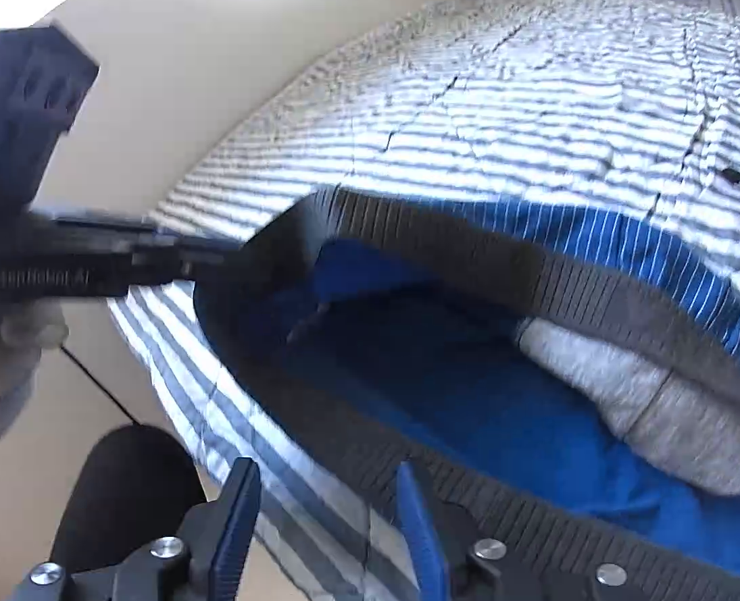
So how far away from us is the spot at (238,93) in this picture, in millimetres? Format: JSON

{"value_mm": 678}

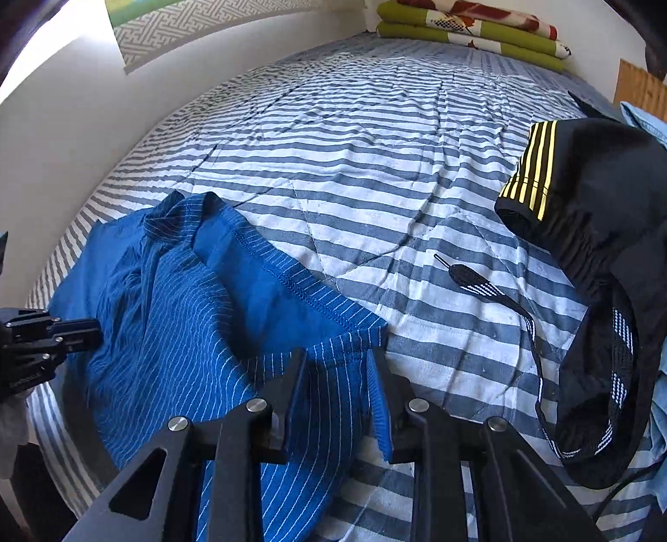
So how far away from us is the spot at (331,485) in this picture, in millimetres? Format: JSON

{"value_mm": 84}

